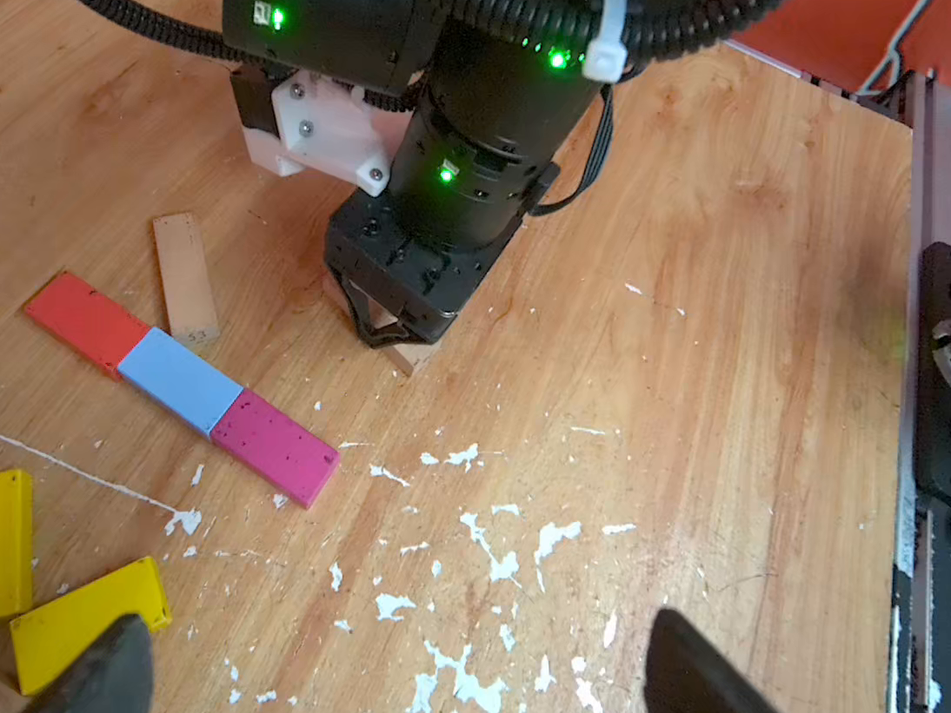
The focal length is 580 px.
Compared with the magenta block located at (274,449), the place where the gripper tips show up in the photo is lower.
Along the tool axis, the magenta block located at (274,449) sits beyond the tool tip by 16.9 cm.
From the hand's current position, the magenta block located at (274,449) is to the left.
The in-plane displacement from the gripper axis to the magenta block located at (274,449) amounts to 6.3 cm to the left and 10.2 cm down.
